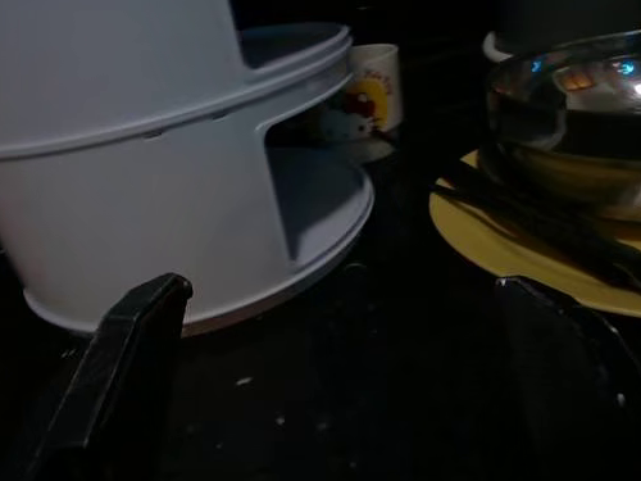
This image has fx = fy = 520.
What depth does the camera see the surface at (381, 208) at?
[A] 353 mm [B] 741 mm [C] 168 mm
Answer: [A]
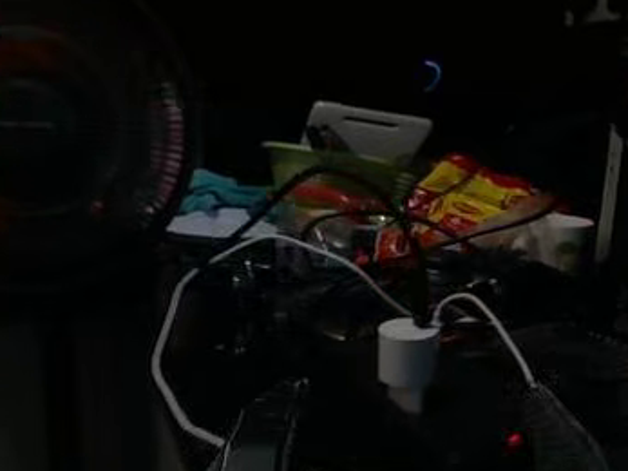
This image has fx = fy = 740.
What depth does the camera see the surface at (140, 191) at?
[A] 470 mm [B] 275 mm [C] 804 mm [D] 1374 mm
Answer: [C]
